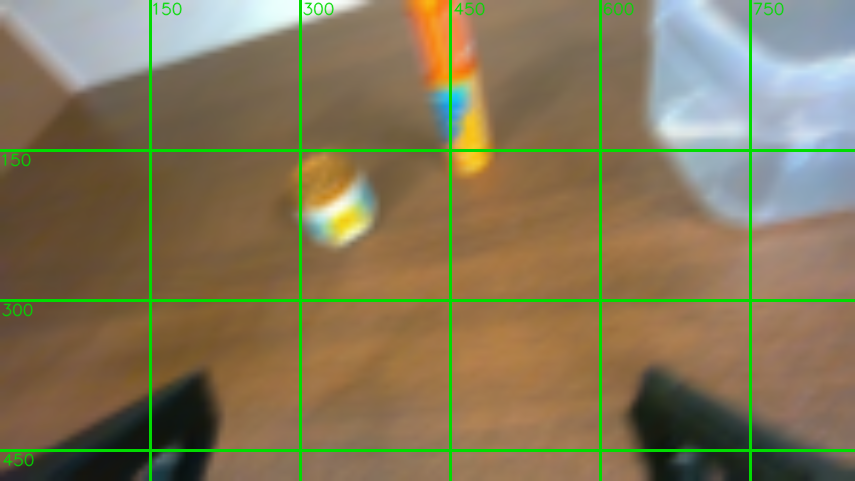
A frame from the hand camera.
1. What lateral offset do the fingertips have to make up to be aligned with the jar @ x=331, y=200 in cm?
left by 6
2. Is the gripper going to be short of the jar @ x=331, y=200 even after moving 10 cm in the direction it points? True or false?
true
